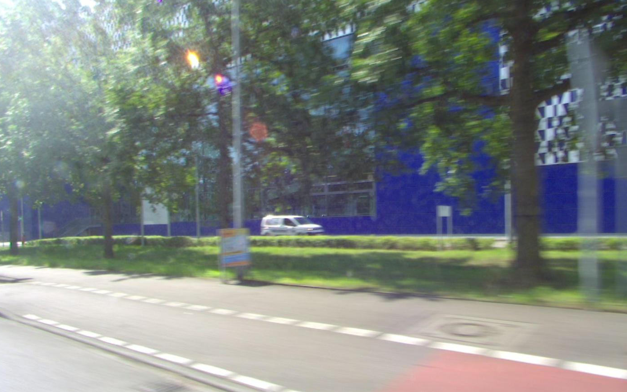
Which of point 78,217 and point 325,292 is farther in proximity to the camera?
point 78,217

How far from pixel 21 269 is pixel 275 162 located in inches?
423

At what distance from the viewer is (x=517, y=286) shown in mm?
8656

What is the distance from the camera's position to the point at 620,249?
616 inches

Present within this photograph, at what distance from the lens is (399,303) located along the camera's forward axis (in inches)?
289

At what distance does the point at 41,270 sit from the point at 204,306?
1045 cm

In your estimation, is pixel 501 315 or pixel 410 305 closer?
pixel 501 315

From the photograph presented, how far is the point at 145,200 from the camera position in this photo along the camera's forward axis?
31.0 meters

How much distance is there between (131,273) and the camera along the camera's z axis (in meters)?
13.4

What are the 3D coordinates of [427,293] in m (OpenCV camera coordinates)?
(2.15, 1.76, 8.12)

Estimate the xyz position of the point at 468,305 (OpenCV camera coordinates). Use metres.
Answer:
(2.49, 1.68, 6.90)

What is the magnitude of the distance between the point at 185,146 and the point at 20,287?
844cm

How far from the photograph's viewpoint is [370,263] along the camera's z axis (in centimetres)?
1504

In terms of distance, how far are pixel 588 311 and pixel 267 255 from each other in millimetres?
15894

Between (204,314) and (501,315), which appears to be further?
(204,314)

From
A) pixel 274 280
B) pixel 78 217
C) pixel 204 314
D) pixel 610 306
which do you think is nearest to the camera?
pixel 610 306

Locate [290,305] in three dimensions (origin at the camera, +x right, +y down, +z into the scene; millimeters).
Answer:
(-416, 1883, 7790)

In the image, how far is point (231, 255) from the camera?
10675 mm

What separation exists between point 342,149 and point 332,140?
635 millimetres

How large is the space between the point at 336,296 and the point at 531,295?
3.60m

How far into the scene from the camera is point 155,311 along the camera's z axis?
26.0ft

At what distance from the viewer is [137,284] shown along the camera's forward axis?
36.4ft

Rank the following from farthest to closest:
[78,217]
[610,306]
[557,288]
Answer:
[78,217] → [557,288] → [610,306]
